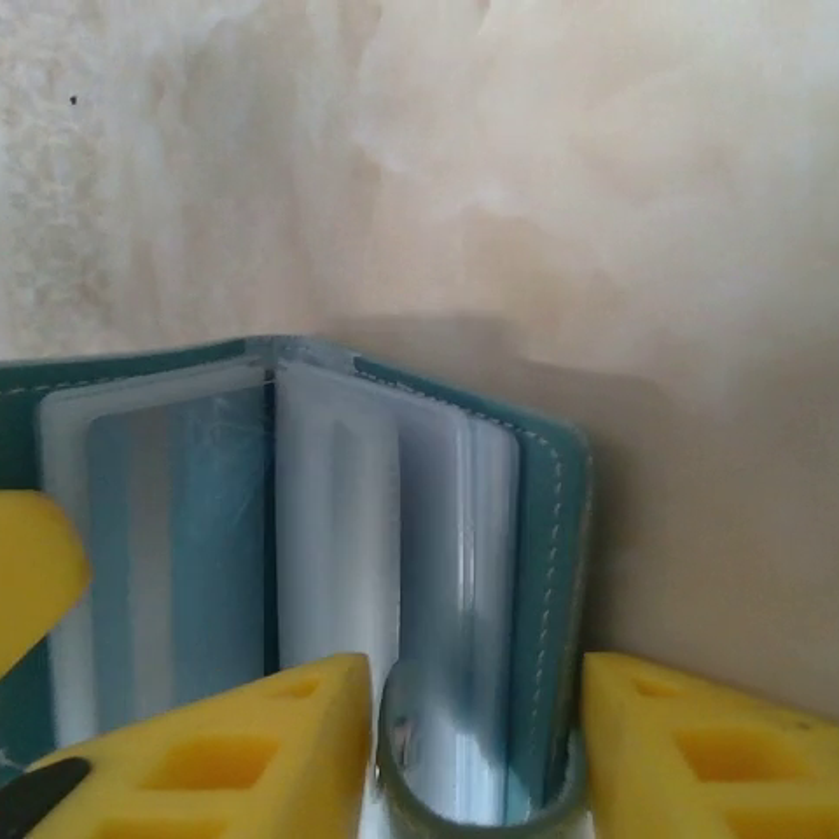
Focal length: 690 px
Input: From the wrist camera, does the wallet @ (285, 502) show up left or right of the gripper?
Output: Easy: left.
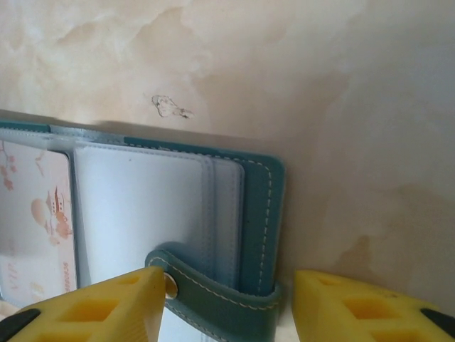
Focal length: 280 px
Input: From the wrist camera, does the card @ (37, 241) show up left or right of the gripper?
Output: Easy: left.
